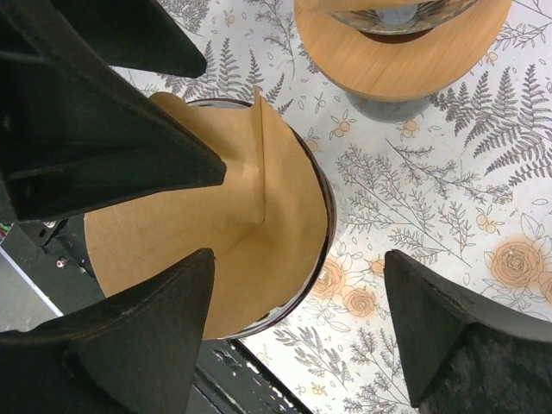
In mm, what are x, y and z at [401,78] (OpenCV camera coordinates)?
(70, -72, 203)

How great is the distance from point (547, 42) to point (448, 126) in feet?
0.35

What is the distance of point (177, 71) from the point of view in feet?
0.71

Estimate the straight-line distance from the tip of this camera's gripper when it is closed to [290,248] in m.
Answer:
0.01

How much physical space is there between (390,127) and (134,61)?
226 millimetres

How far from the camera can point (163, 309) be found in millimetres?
98

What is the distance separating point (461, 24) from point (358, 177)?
171 millimetres

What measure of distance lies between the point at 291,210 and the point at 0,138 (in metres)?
0.10

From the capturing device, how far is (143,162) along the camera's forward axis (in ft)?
0.49

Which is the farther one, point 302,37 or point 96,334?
point 302,37

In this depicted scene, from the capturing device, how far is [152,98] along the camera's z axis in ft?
0.48

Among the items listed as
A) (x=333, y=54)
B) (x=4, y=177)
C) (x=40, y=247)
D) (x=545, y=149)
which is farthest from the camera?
(x=40, y=247)

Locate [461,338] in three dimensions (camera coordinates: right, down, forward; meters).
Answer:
(0.039, 0.028, 0.076)

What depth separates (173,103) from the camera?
0.15 meters

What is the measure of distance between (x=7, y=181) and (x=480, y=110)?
34.0cm

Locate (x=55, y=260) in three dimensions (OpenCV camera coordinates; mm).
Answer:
(-251, 62, 441)

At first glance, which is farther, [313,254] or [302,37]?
[302,37]

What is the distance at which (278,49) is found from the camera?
37.1cm

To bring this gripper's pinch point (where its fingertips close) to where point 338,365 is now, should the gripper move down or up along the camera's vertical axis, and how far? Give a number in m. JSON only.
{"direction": "down", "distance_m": 0.133}

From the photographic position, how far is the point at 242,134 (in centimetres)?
16.3

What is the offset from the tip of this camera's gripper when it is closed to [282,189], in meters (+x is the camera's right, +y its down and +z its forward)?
(-0.006, -0.027, 0.007)

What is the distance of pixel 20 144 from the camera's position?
4.94 inches

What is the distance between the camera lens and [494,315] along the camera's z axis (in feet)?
0.26

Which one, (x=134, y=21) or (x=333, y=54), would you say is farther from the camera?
(x=333, y=54)

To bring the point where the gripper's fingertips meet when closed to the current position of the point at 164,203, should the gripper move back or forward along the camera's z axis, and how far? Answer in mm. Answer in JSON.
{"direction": "forward", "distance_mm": 42}

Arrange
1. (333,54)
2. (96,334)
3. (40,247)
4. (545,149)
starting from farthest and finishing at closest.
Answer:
(40,247), (545,149), (333,54), (96,334)

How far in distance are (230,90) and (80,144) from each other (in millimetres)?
270
